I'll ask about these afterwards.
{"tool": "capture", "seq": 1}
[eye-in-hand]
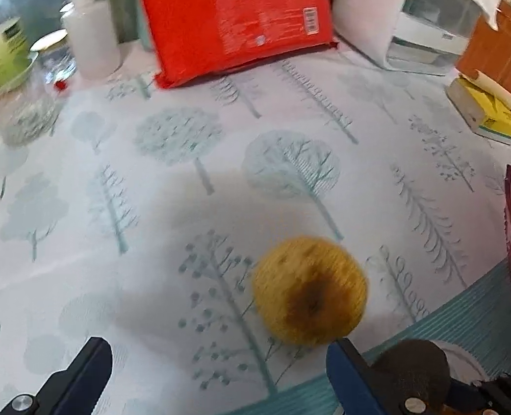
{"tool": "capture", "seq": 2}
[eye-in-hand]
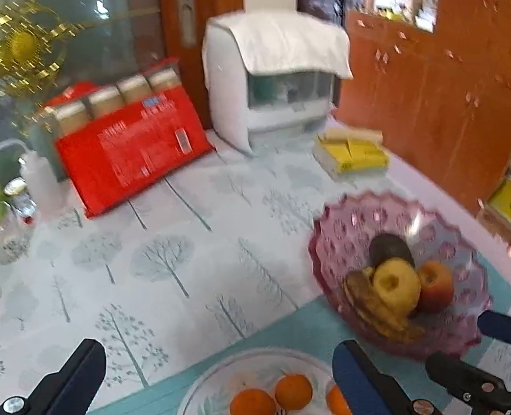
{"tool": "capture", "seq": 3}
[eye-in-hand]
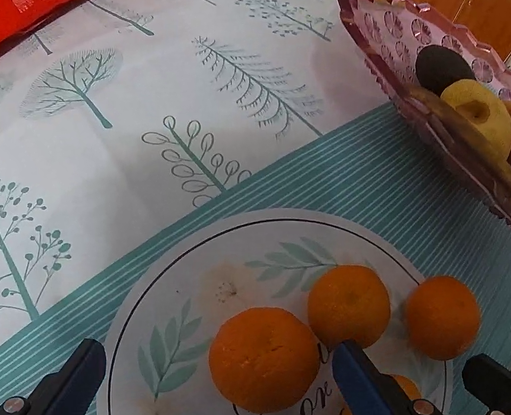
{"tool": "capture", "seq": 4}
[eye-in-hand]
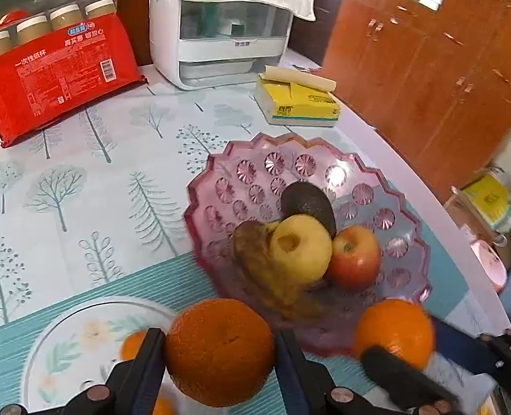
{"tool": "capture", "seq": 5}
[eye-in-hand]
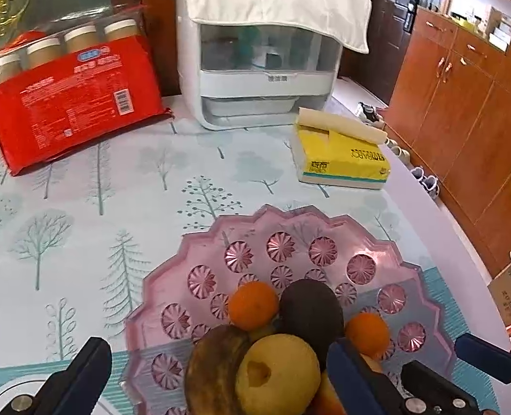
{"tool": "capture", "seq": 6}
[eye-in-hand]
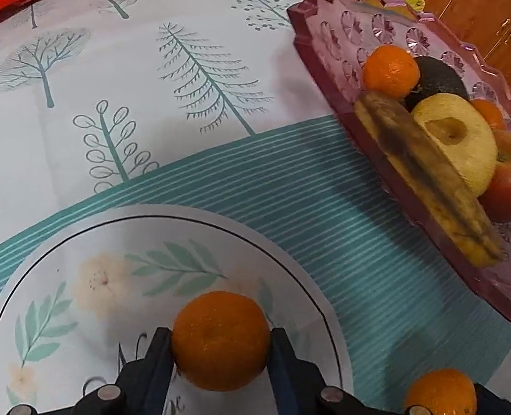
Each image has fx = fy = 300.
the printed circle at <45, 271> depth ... 4.9in
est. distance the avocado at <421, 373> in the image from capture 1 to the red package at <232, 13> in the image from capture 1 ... 14.6in
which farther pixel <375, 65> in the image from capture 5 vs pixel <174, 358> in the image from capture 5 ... pixel <375, 65> in the image from capture 5
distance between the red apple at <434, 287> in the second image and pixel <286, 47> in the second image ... 18.2in
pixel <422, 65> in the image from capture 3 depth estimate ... 8.7in
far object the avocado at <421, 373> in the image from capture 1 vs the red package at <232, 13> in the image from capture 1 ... the red package
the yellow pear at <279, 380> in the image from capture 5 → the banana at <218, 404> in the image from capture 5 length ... 1.8in
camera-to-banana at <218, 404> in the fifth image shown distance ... 6.5in
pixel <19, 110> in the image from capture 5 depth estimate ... 13.2in
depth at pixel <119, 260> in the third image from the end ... 11.8in
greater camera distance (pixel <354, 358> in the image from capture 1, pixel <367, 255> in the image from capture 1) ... pixel <367, 255> in the image from capture 1
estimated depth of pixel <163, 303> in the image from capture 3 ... 5.4in
